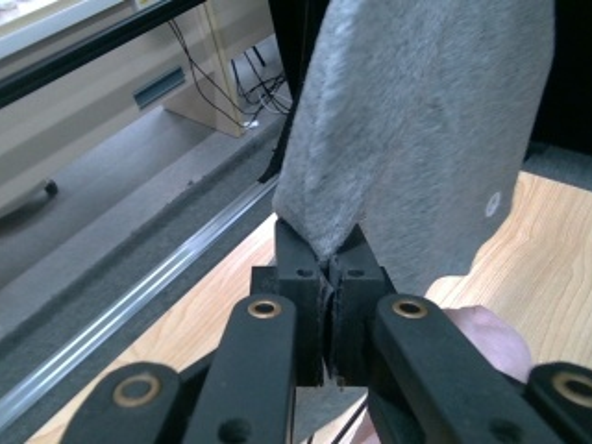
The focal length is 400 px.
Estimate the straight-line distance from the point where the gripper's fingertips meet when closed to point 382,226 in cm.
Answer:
3.6

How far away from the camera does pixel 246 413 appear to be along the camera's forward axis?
49 millimetres

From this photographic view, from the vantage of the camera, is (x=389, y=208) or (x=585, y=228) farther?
(x=585, y=228)

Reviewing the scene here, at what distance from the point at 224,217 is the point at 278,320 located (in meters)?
1.367

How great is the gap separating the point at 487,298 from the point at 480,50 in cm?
37.3

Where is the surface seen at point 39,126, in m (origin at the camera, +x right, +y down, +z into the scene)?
(-0.744, -0.277, 1.117)

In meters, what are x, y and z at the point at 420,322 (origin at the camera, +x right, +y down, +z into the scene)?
(0.021, 0.017, 0.069)

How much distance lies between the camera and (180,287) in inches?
48.57

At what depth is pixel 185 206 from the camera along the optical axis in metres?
1.479

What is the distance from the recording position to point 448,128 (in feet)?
0.411

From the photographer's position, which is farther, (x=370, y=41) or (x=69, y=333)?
(x=69, y=333)

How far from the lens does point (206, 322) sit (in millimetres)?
455

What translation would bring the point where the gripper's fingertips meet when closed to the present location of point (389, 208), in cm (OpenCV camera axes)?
(2.8, -1.2, 2.0)

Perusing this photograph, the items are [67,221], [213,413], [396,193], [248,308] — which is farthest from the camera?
[67,221]

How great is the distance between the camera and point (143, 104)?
1.347 meters

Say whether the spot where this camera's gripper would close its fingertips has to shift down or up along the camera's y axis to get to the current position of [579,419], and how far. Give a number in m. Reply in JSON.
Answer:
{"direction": "down", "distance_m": 0.017}

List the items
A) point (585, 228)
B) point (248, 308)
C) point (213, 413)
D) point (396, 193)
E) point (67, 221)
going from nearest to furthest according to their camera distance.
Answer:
point (213, 413) → point (248, 308) → point (396, 193) → point (585, 228) → point (67, 221)

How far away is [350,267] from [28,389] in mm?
1310

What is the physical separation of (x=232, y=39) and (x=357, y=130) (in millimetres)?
1604

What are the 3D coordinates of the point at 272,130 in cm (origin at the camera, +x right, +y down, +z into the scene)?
(-10.3, -39.7, 174.3)

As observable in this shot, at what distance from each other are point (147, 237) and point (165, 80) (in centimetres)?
55.6

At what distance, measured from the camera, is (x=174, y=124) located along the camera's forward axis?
1.887m

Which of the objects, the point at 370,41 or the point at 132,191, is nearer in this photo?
the point at 370,41

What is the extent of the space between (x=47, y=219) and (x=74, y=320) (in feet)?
1.843

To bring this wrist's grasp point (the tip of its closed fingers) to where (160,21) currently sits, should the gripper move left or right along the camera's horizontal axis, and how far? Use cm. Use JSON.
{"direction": "left", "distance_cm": 32.9}

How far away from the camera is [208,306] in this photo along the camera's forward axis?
1.542ft

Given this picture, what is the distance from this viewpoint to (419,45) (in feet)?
0.286
